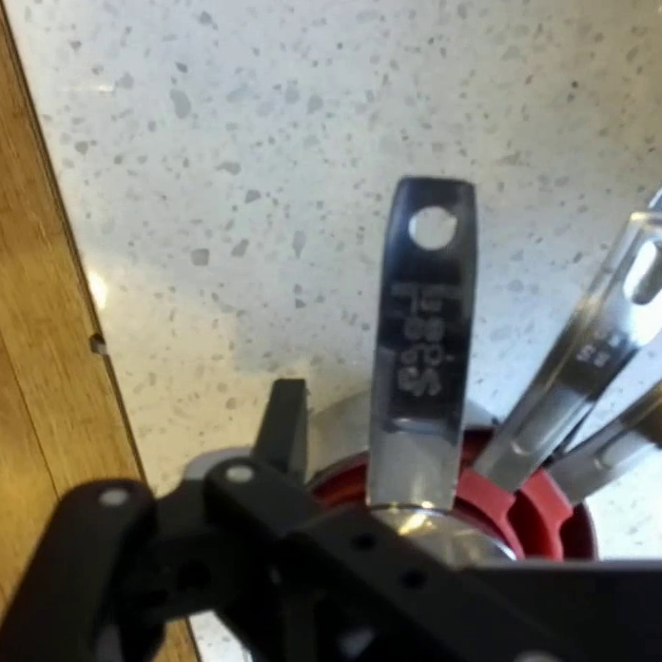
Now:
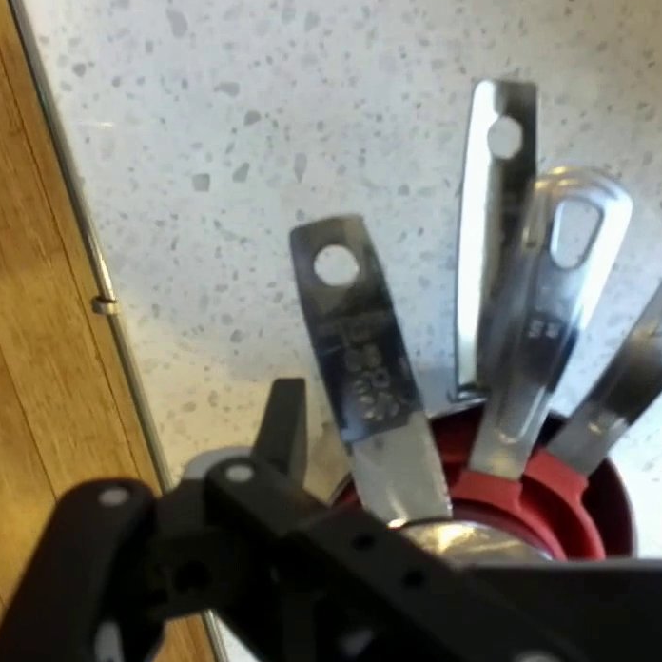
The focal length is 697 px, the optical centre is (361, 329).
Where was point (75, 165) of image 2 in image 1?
[77, 240]
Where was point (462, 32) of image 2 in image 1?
[465, 116]
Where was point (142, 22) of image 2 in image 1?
[146, 102]
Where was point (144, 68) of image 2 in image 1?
[147, 146]
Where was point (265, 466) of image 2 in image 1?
on the gripper
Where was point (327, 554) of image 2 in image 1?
on the gripper
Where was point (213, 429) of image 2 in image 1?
hidden
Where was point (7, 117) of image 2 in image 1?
[10, 98]
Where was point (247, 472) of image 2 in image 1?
on the gripper
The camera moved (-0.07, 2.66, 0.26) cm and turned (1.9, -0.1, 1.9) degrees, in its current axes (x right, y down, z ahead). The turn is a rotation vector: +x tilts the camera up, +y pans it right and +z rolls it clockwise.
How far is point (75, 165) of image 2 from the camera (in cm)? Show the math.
Same point in image 1: (77, 240)
Lens distortion: small
Without the rotation = (77, 240) rotated by (-1.9, 0.1, -1.9) degrees = (77, 273)
Disparity in y = 273 − 165 = 108 px
Pixels from centre = 273 − 329 = -56 px
Depth = (focal length × move down − pixels from centre × move ahead) / disparity = (697 × 2.66 − (-56) × 0.26) / 108 = (1854.02 − (-14.56)) / 108 = 1868.58 / 108 = 17.3 cm
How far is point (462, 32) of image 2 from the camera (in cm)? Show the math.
Same point in image 1: (465, 116)
Lens distortion: small
Without the rotation = (465, 116) rotated by (-1.9, 0.1, -1.9) degrees = (459, 138)
Disparity in y = 138 − 32 = 106 px
Pixels from centre = 138 − 329 = -191 px
Depth = (focal length × move down − pixels from centre × move ahead) / disparity = (697 × 2.66 − (-191) × 0.26) / 106 = (1854.02 − (-49.66)) / 106 = 1903.68 / 106 = 18.0 cm
